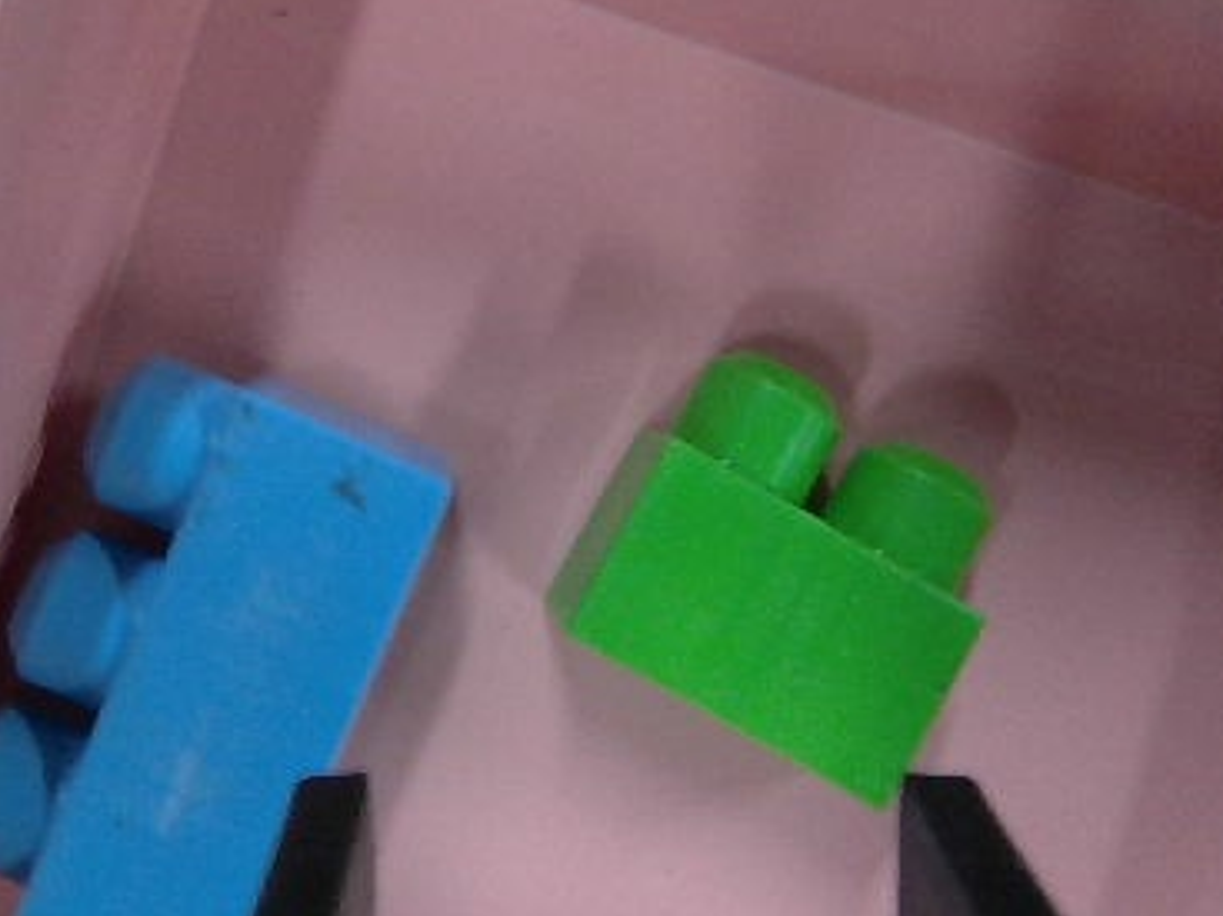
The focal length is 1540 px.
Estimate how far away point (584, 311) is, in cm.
29.4
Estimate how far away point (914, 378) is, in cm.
30.0
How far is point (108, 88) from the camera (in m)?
0.243
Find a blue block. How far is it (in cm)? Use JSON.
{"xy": [228, 657], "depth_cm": 25.7}
